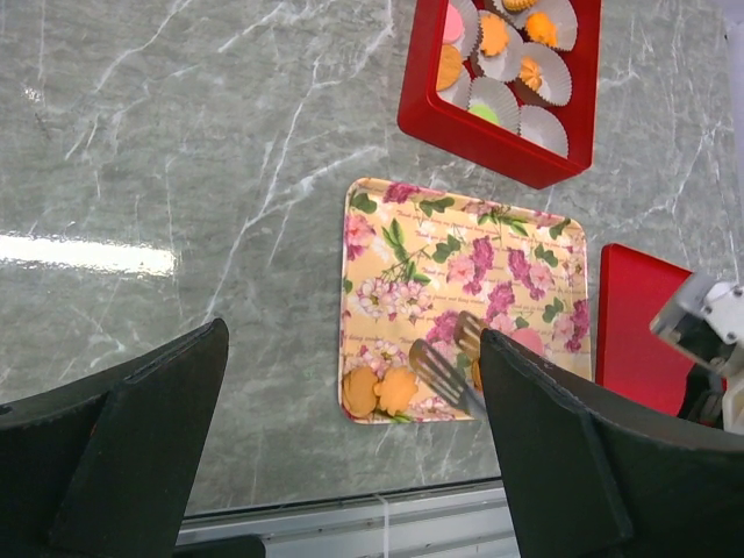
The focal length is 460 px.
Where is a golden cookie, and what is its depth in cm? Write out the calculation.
Pixel: (396, 388)
Opposite edges: (381, 409), (410, 371)
Size in pixels = sqrt((410 - 381)**2 + (409 - 371)**2) = 48 px
Real size ~ 4.1 cm
Distance = focal length * real size / size in pixels = 460 * 4.1 / 48 = 39.3 cm
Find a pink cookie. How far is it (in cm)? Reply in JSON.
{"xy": [456, 28], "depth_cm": 47.3}
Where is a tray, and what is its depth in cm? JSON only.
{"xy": [430, 255], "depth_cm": 43.7}
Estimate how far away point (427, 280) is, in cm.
43.2
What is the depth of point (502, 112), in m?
0.482
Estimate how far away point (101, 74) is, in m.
0.337
